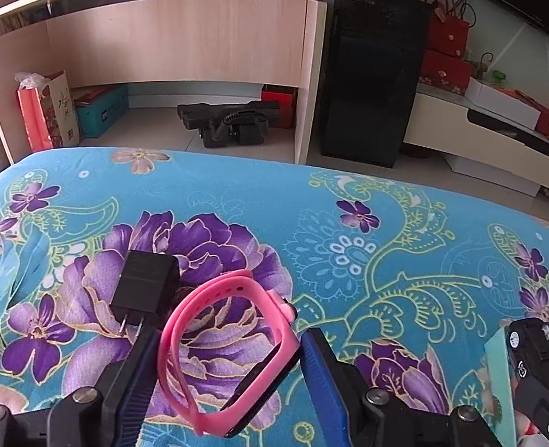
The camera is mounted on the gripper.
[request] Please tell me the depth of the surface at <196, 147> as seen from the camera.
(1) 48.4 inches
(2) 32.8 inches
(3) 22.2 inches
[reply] 1
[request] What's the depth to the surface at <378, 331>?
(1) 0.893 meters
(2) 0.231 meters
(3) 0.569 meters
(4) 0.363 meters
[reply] 2
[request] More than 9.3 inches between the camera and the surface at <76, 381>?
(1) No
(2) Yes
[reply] 1
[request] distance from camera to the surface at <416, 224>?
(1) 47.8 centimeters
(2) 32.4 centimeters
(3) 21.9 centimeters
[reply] 2
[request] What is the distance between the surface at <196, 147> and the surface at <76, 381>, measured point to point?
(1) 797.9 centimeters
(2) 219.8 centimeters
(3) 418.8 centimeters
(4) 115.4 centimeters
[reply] 4
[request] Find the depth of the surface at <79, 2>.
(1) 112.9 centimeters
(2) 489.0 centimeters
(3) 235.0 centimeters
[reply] 1
